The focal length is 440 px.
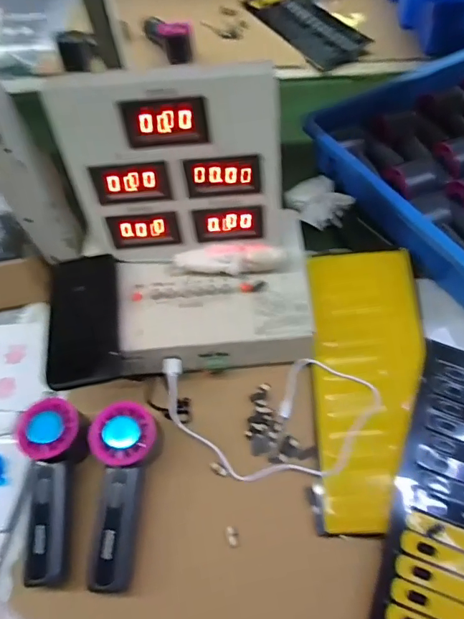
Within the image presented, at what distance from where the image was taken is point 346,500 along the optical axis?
41.3cm

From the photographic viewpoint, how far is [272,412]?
1.501ft

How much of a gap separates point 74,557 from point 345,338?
0.338m

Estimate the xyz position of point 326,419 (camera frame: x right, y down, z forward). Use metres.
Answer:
(0.099, 0.115, 0.453)

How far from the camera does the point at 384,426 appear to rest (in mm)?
440

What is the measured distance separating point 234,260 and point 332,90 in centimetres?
32.1

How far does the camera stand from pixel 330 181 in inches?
25.41

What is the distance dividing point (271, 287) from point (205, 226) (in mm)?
104

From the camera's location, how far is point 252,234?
0.505 m

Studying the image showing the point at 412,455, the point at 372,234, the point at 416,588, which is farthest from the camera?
the point at 372,234

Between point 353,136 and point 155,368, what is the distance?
41.3cm

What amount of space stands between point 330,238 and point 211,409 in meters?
0.284

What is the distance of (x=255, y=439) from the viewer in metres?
0.448

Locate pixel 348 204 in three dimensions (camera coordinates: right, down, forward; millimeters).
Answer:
(162, -145, 608)

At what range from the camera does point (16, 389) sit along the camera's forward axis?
511mm

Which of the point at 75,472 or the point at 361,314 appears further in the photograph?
the point at 361,314

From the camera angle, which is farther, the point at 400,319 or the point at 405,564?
the point at 400,319

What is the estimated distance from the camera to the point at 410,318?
475mm

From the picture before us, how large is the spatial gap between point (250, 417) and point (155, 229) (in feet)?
0.757

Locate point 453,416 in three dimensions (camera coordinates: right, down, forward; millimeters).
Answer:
(224, 108, 433)

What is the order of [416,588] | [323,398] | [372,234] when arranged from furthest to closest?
[372,234] → [323,398] → [416,588]

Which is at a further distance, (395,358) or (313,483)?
(395,358)

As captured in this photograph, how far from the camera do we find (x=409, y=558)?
373 millimetres
